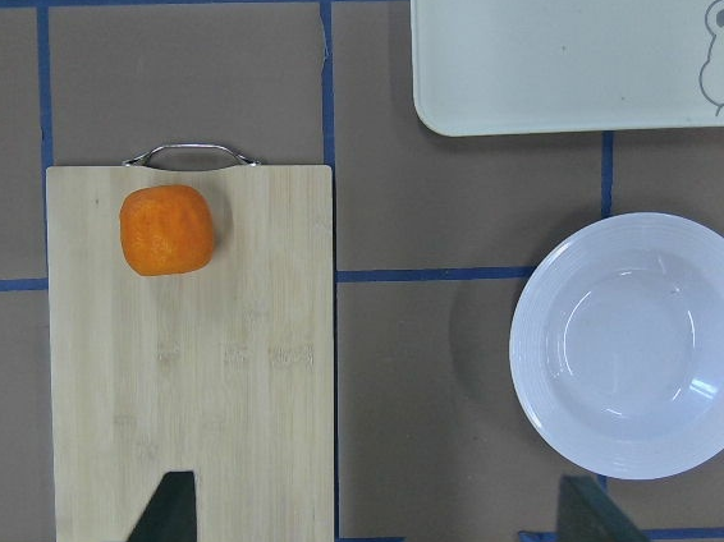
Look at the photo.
(1) What is the depth value of the orange at 166,230?
Solution: Roughly 432 mm.
(2) Looking at the orange at 166,230, how wide is it?
Solution: Roughly 68 mm.
